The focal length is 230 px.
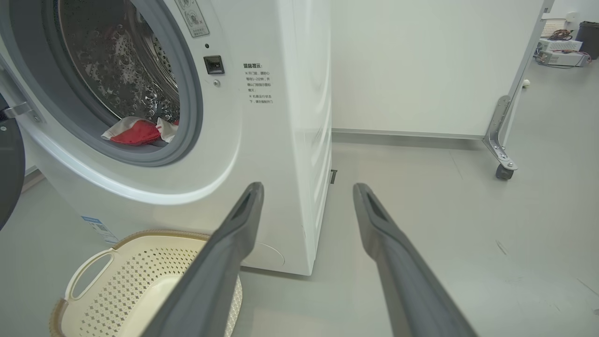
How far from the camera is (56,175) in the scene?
0.481 m

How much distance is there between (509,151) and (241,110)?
3.618ft

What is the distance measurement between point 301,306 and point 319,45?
0.529m

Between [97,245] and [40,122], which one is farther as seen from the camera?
[97,245]

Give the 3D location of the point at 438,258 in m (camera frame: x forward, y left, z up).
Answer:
(0.562, -0.354, -0.186)

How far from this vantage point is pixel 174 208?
0.455 metres

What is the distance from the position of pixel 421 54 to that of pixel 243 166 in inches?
29.40

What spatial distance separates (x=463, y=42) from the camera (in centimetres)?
69.4

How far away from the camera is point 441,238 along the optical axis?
0.606 metres

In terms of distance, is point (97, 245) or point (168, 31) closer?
point (168, 31)

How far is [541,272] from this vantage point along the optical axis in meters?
0.501

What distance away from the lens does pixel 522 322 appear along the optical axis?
42.8cm

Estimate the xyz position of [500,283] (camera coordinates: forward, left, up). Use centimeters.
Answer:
(49.5, -46.3, -22.8)

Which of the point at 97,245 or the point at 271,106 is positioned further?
the point at 97,245

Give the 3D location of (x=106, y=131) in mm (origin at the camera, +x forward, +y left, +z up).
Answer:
(444, 376, 104)

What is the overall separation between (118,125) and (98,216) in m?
0.246

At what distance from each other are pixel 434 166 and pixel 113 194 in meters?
0.983

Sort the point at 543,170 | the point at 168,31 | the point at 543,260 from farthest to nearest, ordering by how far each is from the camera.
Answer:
the point at 543,170 → the point at 543,260 → the point at 168,31

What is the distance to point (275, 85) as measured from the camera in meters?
0.268

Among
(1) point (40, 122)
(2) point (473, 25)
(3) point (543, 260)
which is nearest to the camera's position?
(1) point (40, 122)

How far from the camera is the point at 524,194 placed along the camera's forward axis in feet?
2.302

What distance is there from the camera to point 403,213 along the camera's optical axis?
689 millimetres

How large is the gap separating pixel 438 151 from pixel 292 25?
0.895m
